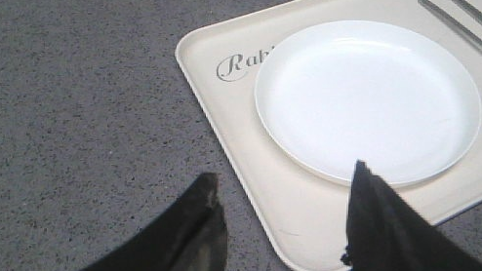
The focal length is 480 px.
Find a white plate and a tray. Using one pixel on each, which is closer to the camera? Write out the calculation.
White plate: pixel (347, 92), depth ≈ 41.5 cm
Tray: pixel (301, 207), depth ≈ 33.9 cm
Compare the depths: 33.9 < 41.5
Answer: tray
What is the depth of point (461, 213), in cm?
34.2
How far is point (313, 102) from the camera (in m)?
0.40
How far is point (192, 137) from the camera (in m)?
0.38
